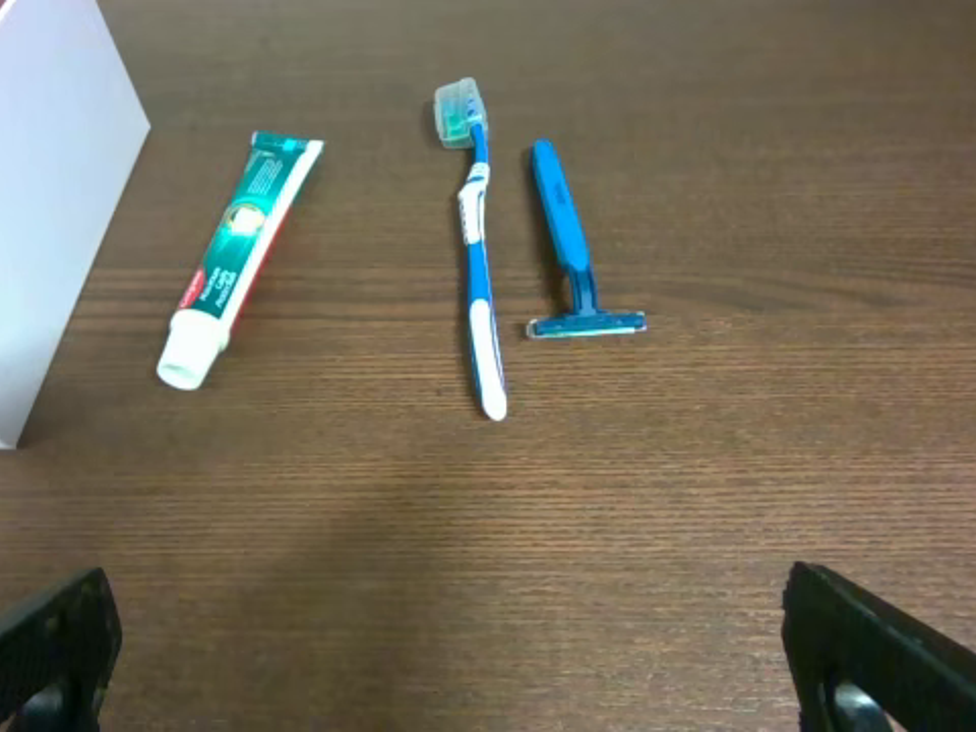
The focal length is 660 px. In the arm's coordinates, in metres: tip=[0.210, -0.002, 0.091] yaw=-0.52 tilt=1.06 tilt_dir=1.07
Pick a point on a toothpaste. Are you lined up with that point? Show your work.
Toothpaste: pixel (283, 155)
Where the gripper would land if it went straight down: (446, 720)
Gap right in the image ~ -0.075 m
Gap up in the image ~ 0.234 m
Image right, in the arm's axes = (cos(yaw), sin(yaw)) = (cos(-0.52), sin(-0.52)) = (0.868, -0.497)
Image up, in the arm's axes = (-sin(yaw), cos(yaw)) = (0.497, 0.868)
Move = gap right * image right + gap up * image up = -0.075 * (0.868, -0.497) + 0.234 * (0.497, 0.868) = (0.051, 0.240) m
Target = tip + move = (0.210, -0.002) + (0.051, 0.240) = (0.261, 0.238) m
Length of the move = sqrt(0.051**2 + 0.240**2) = 0.245 m
Lined up (within 0.02 m)? 0.245 >= 0.02, so no
